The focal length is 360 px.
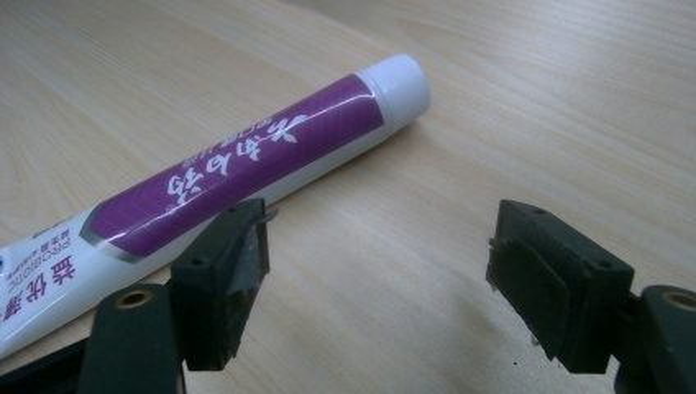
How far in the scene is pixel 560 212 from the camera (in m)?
0.138

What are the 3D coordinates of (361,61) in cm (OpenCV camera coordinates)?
(0.8, -7.2, 18.9)

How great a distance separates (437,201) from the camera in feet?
0.475

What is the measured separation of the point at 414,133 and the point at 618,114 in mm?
90

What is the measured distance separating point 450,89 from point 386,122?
5.2 centimetres

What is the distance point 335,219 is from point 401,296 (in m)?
0.040

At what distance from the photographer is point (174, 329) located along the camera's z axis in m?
0.059

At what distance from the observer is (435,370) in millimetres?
115

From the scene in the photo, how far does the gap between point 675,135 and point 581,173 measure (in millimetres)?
46

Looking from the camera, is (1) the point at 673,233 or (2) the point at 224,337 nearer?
(2) the point at 224,337

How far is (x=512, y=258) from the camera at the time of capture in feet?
0.281

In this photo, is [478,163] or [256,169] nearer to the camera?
[256,169]

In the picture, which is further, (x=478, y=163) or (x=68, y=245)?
(x=478, y=163)

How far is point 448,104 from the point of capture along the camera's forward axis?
169 mm

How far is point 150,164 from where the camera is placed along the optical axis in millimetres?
167

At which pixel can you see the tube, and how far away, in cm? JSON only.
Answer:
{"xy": [247, 176], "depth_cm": 13.1}

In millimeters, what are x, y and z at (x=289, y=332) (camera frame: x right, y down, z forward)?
(-20, 48, 125)

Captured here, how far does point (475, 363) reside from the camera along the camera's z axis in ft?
0.378
